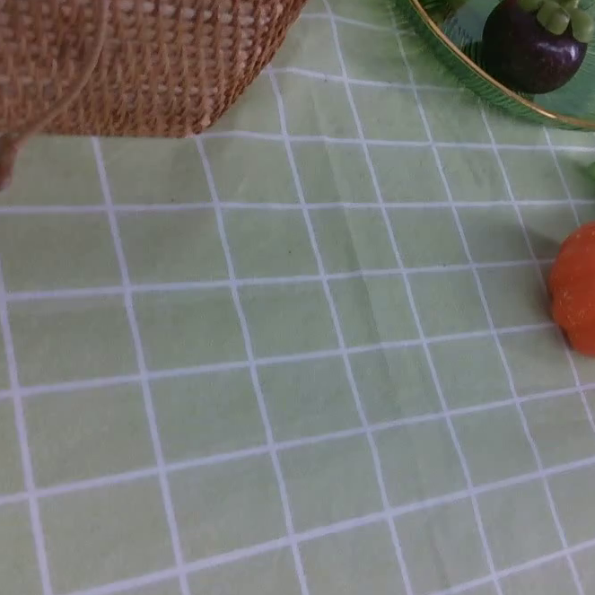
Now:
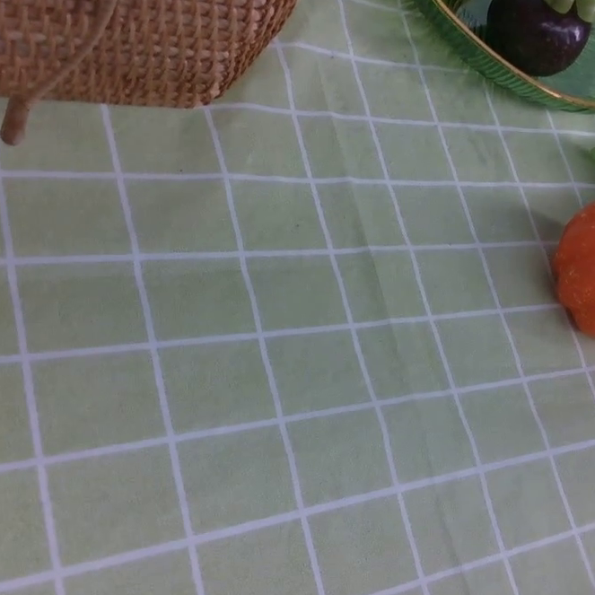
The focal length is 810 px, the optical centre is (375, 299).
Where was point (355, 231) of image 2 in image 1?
[348, 256]
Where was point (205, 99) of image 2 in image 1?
[197, 129]
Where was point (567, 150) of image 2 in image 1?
[564, 166]
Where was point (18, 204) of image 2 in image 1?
[10, 238]
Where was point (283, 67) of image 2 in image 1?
[275, 93]
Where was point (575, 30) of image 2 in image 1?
[571, 50]
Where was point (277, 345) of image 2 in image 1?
[268, 372]
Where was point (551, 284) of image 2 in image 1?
[546, 304]
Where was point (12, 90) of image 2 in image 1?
[1, 127]
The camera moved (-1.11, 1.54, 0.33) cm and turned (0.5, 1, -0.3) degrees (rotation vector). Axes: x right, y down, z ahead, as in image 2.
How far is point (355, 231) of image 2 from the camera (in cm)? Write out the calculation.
Same point in image 1: (348, 256)
Lens distortion: small
With the camera's turn undone = (348, 256) rotated by (-0.5, -1, 0.3) degrees = (334, 263)
Disparity in y = 263 - 231 = 32 px
Pixels from centre = 263 - 299 = -36 px
Depth = (focal length * move down - pixels from centre * move ahead) / disparity = (810 * 1.54 - (-36) * 0.33) / 32 = (1247.4 - (-11.88)) / 32 = 1259.28 / 32 = 39.4 cm
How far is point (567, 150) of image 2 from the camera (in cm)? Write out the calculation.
Same point in image 1: (564, 166)
Lens distortion: small
With the camera's turn undone = (564, 166) rotated by (-0.5, -1, 0.3) degrees = (550, 175)
Disparity in y = 175 - 150 = 25 px
Pixels from centre = 175 - 299 = -124 px
Depth = (focal length * move down - pixels from centre * move ahead) / disparity = (810 * 1.54 - (-124) * 0.33) / 25 = (1247.4 - (-40.92)) / 25 = 1288.32 / 25 = 51.5 cm
